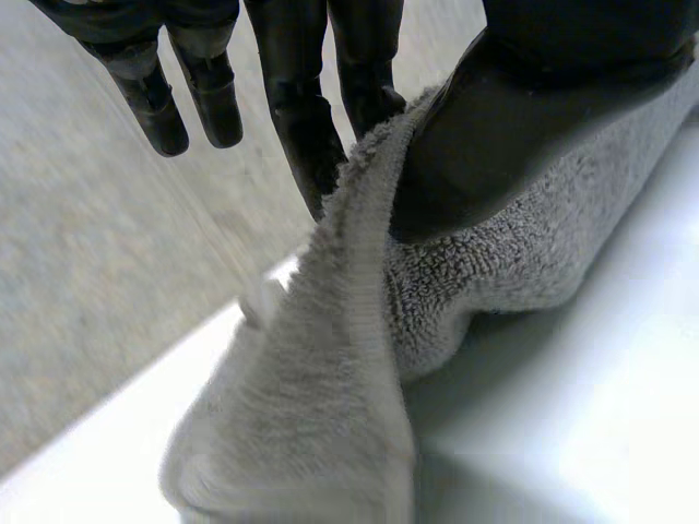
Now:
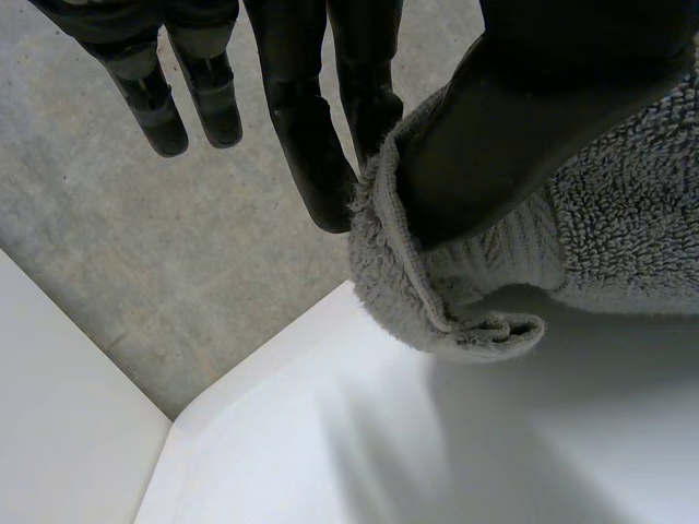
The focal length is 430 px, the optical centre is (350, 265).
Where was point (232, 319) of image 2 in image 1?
out of view
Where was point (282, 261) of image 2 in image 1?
[26, 376]
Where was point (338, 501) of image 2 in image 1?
out of view
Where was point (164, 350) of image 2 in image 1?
out of view
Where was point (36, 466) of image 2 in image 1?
out of view
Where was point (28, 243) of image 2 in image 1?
out of view
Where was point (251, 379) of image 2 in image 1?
out of view
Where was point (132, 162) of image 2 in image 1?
out of view
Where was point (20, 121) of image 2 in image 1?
out of view
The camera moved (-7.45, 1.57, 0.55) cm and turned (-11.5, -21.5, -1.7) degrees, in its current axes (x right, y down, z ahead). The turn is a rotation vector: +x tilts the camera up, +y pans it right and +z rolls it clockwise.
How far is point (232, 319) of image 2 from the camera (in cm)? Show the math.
Match in image 1: out of view, so can't triangulate
Depth ≈ 63.3 cm
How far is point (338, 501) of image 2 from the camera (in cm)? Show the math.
Match in image 1: out of view, so can't triangulate
Depth ≈ 26.7 cm
